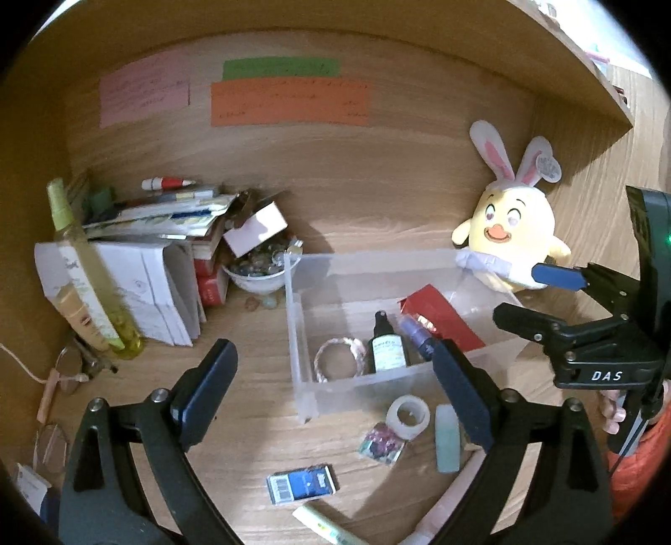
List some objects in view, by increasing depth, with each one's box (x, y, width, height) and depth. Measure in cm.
blue small box: [267, 465, 69, 40], 15.6 cm
light blue eraser: [435, 405, 26, 68], 19.1 cm
white tape roll: [386, 395, 44, 45], 20.6 cm
orange paper note: [211, 77, 158, 49], 25.5 cm
purple small bottle: [398, 314, 39, 47], 26.4 cm
white bowl: [222, 259, 78, 36], 29.8 cm
red paper envelope: [400, 284, 85, 69], 30.5 cm
yellow chick plush toy: [452, 120, 119, 171], 30.8 cm
clear plastic bin: [285, 249, 243, 174], 32.7 cm

